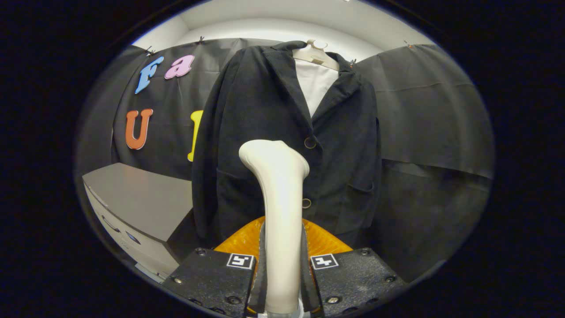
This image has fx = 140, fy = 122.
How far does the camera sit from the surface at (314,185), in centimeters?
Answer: The distance from the camera to the surface at (314,185) is 24.5 cm.
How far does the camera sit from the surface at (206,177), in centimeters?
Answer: The distance from the camera to the surface at (206,177) is 26.1 cm.
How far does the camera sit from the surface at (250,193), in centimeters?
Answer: The distance from the camera to the surface at (250,193) is 23.5 cm.
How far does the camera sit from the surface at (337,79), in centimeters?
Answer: The distance from the camera to the surface at (337,79) is 26.2 cm.
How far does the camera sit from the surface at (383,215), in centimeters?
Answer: The distance from the camera to the surface at (383,215) is 48.2 cm.
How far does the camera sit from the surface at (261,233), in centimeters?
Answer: The distance from the camera to the surface at (261,233) is 10.2 cm.
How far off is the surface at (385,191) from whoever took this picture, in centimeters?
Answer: The depth of the surface at (385,191) is 51.1 cm.
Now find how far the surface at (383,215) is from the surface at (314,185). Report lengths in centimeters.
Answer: The vector from the surface at (314,185) to the surface at (383,215) has a length of 50.8 cm.
